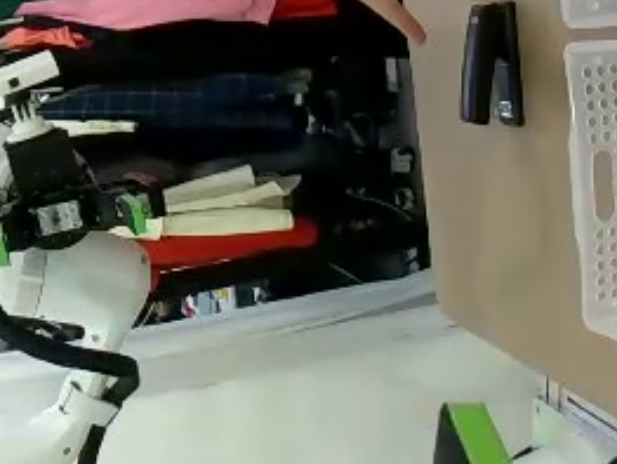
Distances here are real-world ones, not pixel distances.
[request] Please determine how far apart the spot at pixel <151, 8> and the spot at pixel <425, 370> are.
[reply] 1.10 metres
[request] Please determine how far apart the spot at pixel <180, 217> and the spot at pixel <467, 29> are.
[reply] 1.28 metres
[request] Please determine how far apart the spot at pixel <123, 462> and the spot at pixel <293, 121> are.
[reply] 0.91 metres
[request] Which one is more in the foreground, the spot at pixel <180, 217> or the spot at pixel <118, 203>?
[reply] the spot at pixel <118, 203>
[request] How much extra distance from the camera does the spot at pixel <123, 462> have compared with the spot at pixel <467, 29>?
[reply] 1.10 metres
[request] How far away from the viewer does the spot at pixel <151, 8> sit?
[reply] 1.75 metres
